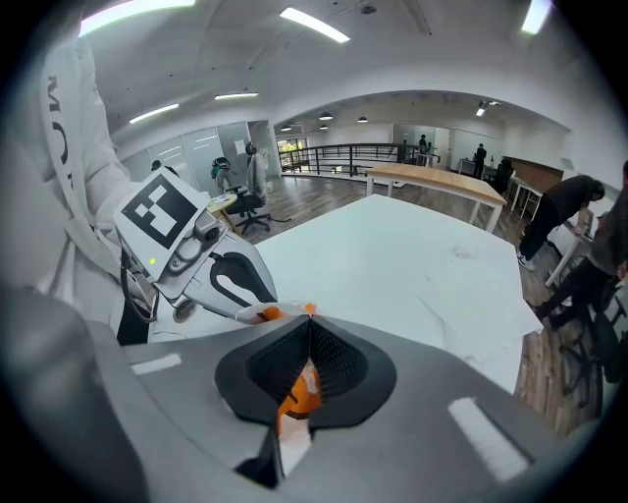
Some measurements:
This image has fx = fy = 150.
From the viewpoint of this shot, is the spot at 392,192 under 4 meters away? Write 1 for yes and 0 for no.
1
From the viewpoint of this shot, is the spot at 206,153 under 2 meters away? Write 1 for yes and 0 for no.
0
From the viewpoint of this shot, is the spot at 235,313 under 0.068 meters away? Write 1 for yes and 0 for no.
0
